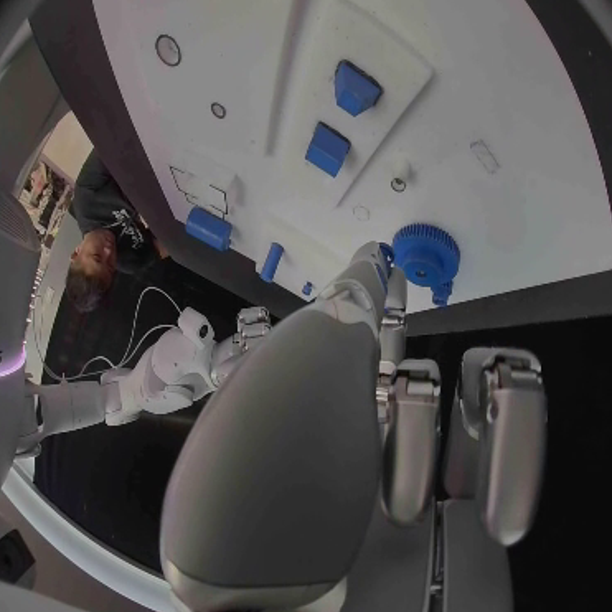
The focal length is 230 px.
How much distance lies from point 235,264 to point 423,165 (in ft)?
1.307

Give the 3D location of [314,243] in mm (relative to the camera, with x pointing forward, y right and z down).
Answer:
(240, 9, -55)

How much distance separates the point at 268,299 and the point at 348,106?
49.9cm

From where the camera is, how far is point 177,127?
16.4 centimetres

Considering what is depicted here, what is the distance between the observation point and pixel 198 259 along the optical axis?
536mm

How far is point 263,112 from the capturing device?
0.126 meters

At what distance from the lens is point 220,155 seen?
0.184 metres

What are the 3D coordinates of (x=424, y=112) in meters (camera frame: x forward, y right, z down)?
(0.093, 0.061, -0.084)

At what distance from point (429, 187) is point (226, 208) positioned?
0.616 feet

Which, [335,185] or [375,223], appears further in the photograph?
[375,223]

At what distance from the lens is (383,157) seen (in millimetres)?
128

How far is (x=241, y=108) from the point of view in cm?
12.6

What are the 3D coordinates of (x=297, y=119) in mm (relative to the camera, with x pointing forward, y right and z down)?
(122, -6, -93)

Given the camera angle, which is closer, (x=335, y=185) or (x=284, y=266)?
(x=335, y=185)

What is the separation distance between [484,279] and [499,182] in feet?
0.294

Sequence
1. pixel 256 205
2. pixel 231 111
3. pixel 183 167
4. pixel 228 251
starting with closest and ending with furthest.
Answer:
pixel 231 111, pixel 183 167, pixel 256 205, pixel 228 251

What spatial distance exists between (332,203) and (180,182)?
0.162 meters

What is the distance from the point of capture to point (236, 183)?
212 mm

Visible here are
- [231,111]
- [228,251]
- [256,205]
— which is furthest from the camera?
[228,251]

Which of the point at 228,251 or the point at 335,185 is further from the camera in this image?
the point at 228,251

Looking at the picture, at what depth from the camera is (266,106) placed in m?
0.120

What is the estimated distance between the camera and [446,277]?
0.556 ft

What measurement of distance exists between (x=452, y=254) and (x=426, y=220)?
0.097ft
